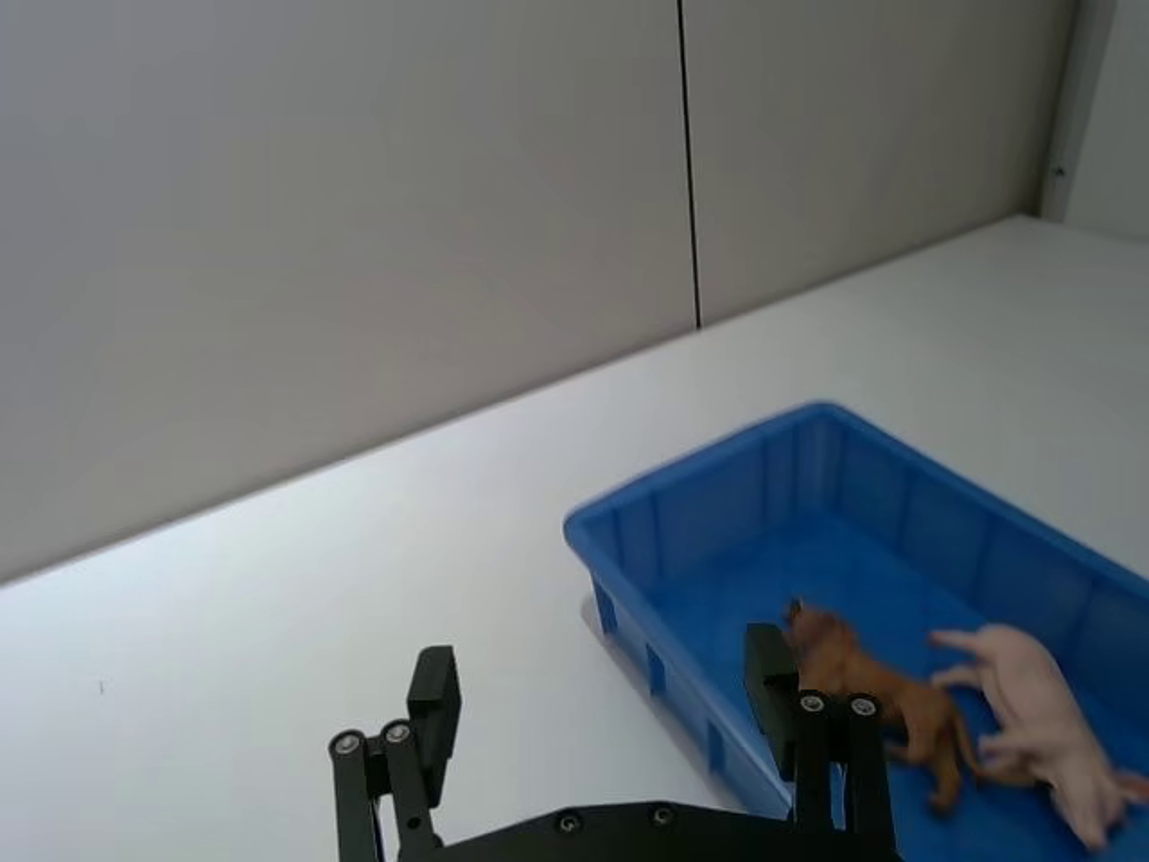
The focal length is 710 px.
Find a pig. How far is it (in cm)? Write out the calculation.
Position in the image: (1047, 740)
Edges: (986, 765), (1072, 698)
Span in pixels = √((1072 - 986)² + (765 - 698)²) = 109 px
Physical span ≈ 4.3 cm
Depth = focal length × physical span / span in pixels = 710 × 4.3 / 109 = 28.0 cm
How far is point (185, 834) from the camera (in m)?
0.321
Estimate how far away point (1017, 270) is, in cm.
67.3
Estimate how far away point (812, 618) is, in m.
0.334
